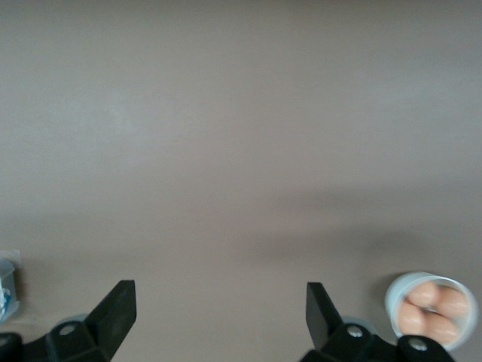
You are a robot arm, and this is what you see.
To point the jaws dead-on at the round white bowl at (433, 306), how much should they move horizontally and vertically in the gripper frame (metres)? Use signs: + is left and down.
-0.298, 0.156
how far forward must the claw go to be level with the round white bowl at (433, 306)
(in metres)
0.249
